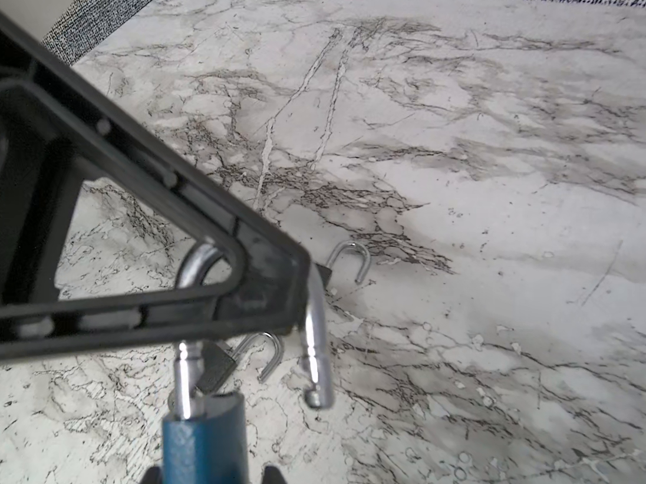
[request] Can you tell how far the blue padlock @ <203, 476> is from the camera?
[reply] about 7.1 centimeters
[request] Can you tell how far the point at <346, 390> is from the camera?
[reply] about 24.3 centimeters
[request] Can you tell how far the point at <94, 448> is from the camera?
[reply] about 21.7 centimeters
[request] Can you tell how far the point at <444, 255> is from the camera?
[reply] about 29.8 centimeters
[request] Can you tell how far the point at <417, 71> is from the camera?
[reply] about 42.3 centimeters
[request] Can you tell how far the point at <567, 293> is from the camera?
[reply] about 28.0 centimeters
